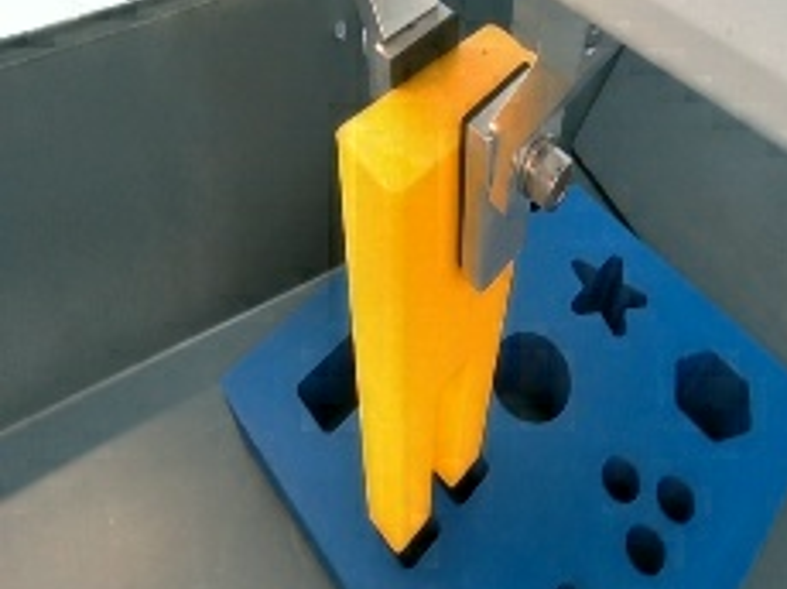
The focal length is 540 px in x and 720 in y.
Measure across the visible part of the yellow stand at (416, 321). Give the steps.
True size ≈ 15.7 cm
Edge pixels: (399, 549), (437, 61)
Size in pixels = sqrt((437 - 399)^2 + (549 - 61)^2) = 489 px
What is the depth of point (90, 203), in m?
0.286
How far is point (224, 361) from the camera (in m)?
0.340
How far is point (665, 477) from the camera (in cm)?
26.2
